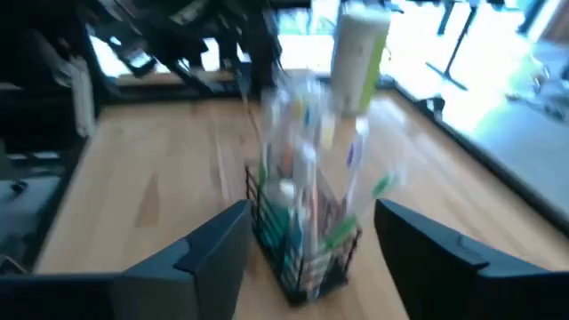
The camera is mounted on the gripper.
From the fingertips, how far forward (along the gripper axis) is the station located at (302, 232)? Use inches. 5.3
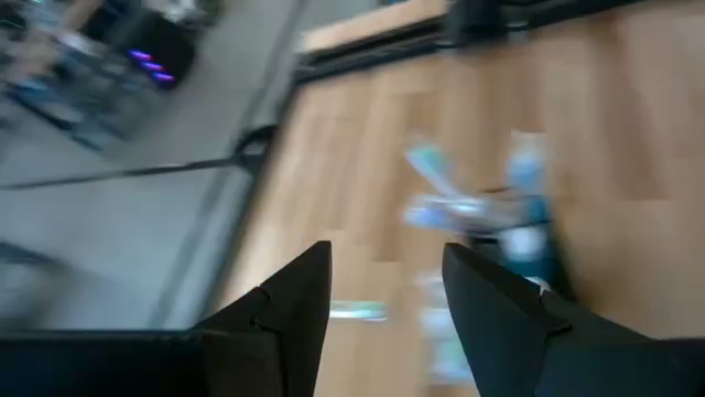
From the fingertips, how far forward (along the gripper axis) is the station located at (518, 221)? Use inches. 6.4
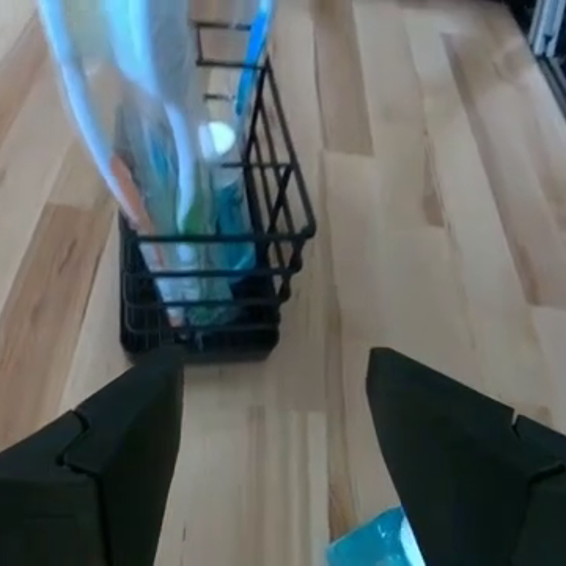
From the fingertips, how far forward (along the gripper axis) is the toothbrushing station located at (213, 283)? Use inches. 4.6
